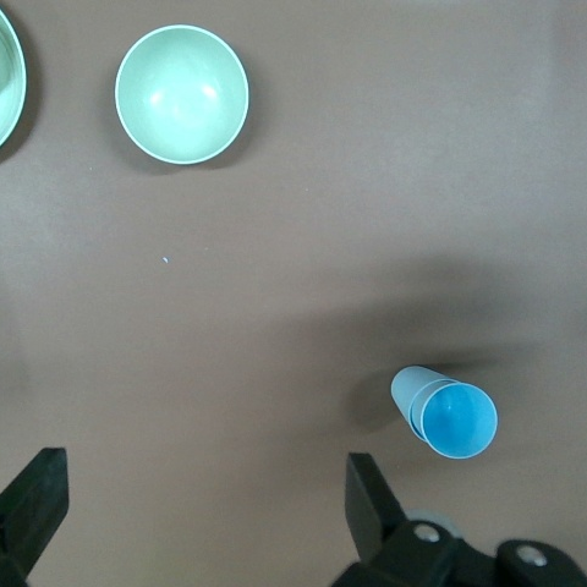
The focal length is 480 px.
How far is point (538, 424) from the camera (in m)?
0.616
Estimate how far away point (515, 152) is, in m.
0.557
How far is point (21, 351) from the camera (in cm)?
57.1
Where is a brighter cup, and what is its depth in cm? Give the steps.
Position in the image: (451, 415)
Opposite edges: (393, 396), (494, 433)
Apparent span = √((494 - 393)² + (433 - 396)²) = 108 px
Physical span ≈ 11.8 cm
Depth = focal length · physical span / apparent span = 480 · 11.8 / 108 = 52.4 cm
